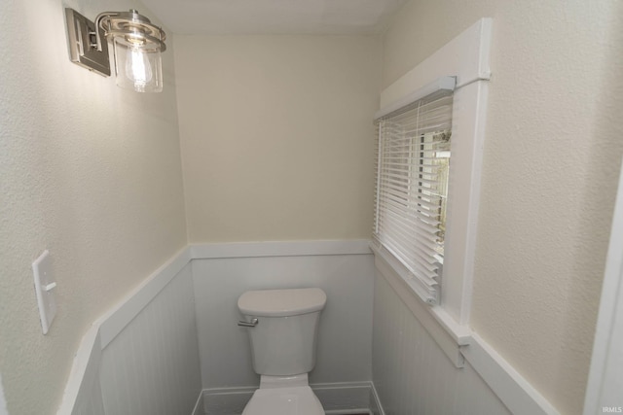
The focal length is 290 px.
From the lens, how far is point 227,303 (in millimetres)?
1700

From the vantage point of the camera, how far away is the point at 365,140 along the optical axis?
1596mm

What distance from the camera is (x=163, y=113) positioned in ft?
4.38

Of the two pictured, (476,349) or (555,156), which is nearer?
(555,156)

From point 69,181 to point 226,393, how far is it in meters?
1.58

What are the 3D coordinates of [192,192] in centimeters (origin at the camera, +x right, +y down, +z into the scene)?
(-65, -8, 159)

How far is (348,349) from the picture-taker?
5.87ft

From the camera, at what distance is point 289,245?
5.44ft

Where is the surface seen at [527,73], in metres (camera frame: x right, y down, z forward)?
(0.45, -0.28, 0.61)

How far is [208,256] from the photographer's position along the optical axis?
164 centimetres

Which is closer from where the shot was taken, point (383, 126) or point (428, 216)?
point (428, 216)

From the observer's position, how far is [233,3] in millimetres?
1178

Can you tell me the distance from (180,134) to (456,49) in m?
1.31

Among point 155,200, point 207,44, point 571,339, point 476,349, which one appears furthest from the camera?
point 207,44

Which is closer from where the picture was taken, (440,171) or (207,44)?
(440,171)

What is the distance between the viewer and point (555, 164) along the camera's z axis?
1.80 ft

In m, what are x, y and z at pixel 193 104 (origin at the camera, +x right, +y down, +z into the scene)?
(-0.61, -0.54, 1.52)

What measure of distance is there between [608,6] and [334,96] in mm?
1180

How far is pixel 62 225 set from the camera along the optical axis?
0.70 meters

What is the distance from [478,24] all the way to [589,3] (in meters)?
0.27

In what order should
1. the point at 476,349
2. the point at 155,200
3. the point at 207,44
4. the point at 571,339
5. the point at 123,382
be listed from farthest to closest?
1. the point at 207,44
2. the point at 155,200
3. the point at 123,382
4. the point at 476,349
5. the point at 571,339

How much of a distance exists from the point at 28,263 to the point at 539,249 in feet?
3.28

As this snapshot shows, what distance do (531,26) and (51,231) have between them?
111 centimetres
